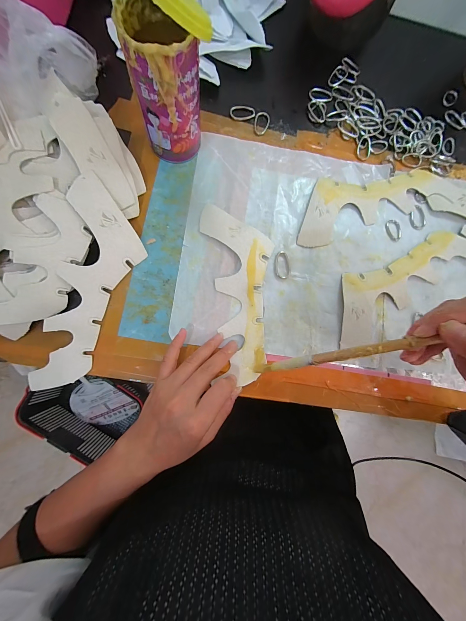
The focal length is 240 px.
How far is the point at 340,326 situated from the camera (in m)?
0.29

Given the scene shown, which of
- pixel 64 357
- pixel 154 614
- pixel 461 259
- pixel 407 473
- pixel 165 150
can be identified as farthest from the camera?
pixel 407 473

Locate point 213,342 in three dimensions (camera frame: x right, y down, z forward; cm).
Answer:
(-2.2, 3.6, 26.9)

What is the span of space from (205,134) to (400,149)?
27.4 centimetres

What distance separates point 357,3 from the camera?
0.29 metres

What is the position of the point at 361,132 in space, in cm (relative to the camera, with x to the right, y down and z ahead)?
(18.0, -24.8, 33.7)

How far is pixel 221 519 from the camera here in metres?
0.21

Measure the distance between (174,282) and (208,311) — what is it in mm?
53

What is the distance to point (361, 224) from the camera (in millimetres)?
317

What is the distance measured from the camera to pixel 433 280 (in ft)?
1.04

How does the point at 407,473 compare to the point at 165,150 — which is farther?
the point at 407,473

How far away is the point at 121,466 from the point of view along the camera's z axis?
0.24 m

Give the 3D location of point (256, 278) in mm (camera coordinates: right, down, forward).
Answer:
(28, -38, 289)

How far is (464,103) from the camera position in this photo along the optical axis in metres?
0.40

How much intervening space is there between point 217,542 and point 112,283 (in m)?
0.26

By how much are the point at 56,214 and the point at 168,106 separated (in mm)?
154

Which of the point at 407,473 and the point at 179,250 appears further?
the point at 407,473

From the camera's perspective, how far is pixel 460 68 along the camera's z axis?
377 millimetres

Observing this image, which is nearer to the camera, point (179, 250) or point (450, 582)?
point (179, 250)

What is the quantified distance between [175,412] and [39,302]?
0.18 m

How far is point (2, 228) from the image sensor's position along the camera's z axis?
0.771ft

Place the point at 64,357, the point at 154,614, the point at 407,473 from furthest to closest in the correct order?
the point at 407,473 > the point at 64,357 > the point at 154,614

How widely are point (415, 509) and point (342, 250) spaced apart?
4.462 ft
